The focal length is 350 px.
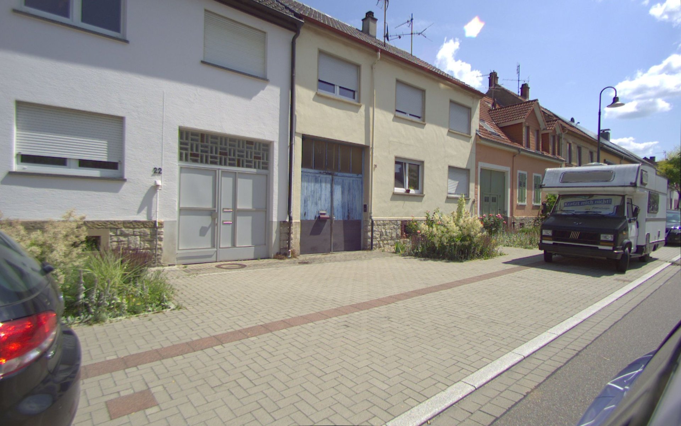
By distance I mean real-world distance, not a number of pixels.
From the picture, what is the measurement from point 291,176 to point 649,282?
8815 millimetres

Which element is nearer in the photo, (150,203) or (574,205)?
(150,203)

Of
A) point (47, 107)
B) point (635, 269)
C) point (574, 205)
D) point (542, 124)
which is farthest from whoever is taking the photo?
point (542, 124)

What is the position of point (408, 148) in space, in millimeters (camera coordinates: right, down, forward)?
(2855, -2292, 13791)

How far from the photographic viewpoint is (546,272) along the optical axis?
827 cm

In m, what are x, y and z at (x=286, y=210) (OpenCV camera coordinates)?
(-1.45, 0.04, 10.36)

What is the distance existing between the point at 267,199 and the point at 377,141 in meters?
4.72

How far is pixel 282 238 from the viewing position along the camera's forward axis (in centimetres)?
1028

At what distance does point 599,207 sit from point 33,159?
13.5 meters

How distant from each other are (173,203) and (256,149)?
8.70 ft

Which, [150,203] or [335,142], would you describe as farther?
[335,142]

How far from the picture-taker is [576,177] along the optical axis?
968 cm

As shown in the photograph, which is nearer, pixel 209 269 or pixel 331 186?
pixel 209 269

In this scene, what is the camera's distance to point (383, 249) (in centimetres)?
1223

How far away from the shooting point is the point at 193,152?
8.85 meters

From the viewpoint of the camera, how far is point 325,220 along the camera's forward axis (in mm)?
11568

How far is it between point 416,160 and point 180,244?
9.43 metres

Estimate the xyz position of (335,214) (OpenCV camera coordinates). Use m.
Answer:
(-0.03, 0.17, 11.81)

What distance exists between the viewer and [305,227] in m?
11.1

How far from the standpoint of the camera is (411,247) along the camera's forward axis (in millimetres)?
11374

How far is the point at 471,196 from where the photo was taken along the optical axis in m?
16.6

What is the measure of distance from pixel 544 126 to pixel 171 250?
2222cm

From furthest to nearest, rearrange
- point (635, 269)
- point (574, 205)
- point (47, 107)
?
point (574, 205)
point (635, 269)
point (47, 107)
